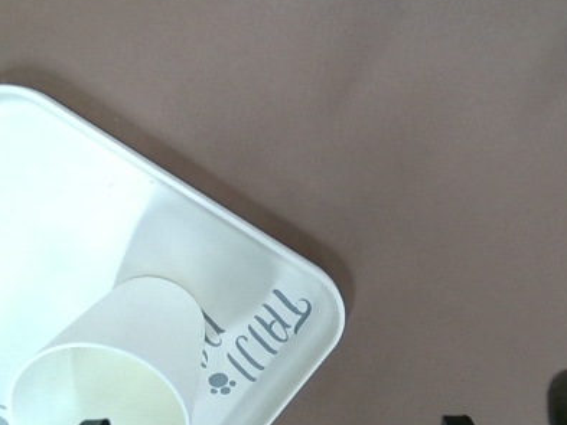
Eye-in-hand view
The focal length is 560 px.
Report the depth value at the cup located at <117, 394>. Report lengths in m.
0.288 meters.
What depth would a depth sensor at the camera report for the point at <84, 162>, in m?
0.284 meters.
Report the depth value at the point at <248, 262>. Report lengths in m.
0.295 meters.
